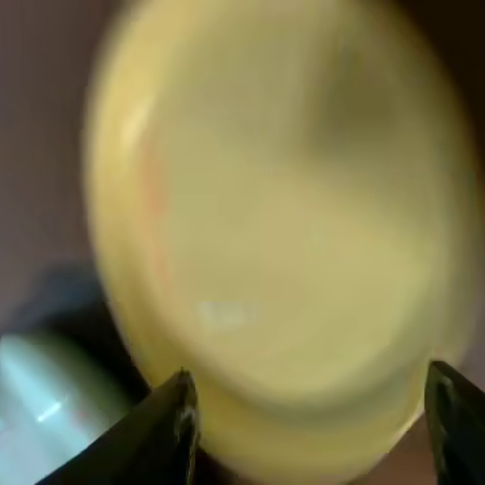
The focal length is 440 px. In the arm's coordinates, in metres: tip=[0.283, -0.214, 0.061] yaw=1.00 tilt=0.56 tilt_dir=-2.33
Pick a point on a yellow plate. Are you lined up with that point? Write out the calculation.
Yellow plate: pixel (278, 243)
Spot straight below the gripper: (413, 276)
Error right in the image ≈ -0.059 m
Error up in the image ≈ 0.003 m
Image right, in the arm's axes = (cos(yaw), sin(yaw)) = (cos(1.00), sin(1.00)) = (0.540, 0.841)
Image up, in the arm's axes = (-sin(yaw), cos(yaw)) = (-0.841, 0.540)
Move = error right * image right + error up * image up = -0.059 * (0.540, 0.841) + 0.003 * (-0.841, 0.540) = (-0.034, -0.048) m
New position = tip + move = (0.283, -0.214) + (-0.034, -0.048) = (0.249, -0.262) m
Length of the move = sqrt((-0.034)^2 + (-0.048)^2) = 0.059 m
Lined up (within 0.02 m)? 0.059 >= 0.02, so no
